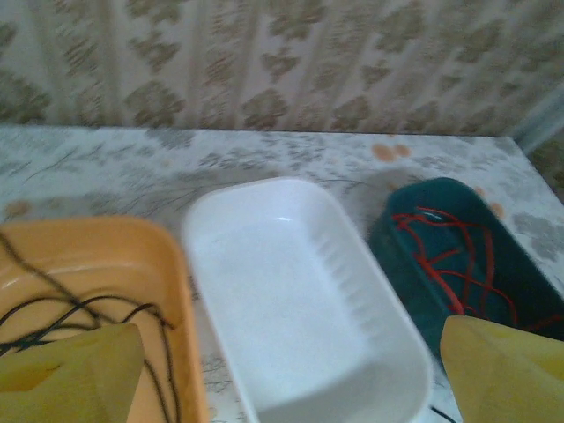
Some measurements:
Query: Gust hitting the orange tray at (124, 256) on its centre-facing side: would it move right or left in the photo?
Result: left
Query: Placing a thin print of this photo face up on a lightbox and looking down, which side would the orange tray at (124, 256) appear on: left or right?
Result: left
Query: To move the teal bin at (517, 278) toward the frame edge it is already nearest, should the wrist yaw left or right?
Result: left
